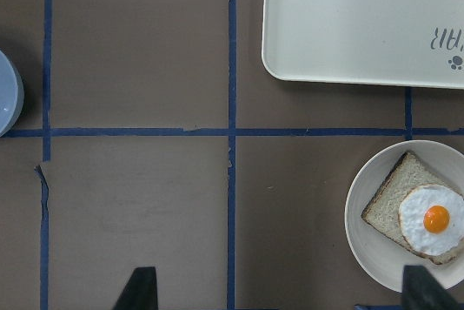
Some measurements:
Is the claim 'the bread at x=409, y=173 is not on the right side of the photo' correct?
no
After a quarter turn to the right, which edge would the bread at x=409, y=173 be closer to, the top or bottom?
bottom
